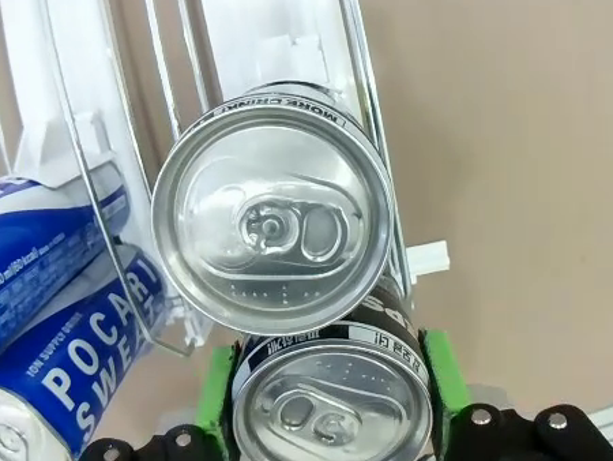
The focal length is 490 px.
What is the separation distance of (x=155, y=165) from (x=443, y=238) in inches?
6.27

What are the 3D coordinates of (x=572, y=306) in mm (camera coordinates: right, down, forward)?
(165, 47, 273)

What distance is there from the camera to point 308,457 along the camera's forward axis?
0.124 meters

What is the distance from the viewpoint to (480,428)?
9.6 centimetres

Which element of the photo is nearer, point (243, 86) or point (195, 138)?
point (195, 138)

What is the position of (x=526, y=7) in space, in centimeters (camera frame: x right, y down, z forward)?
(11.3, -11.5, 21.9)

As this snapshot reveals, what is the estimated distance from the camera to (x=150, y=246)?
0.857 ft

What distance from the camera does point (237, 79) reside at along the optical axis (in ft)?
0.763

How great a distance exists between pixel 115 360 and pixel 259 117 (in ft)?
0.456

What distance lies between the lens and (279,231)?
0.106 metres

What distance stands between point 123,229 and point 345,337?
17.8cm

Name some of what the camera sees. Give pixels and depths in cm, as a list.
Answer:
- black can [331,419]: 12.1 cm

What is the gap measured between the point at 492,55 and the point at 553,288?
14.2cm

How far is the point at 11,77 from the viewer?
238 mm

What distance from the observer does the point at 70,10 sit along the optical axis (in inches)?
8.78

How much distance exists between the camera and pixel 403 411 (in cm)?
11.9

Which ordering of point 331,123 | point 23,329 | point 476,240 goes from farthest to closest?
point 476,240 > point 23,329 > point 331,123

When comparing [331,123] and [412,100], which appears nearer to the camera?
[331,123]
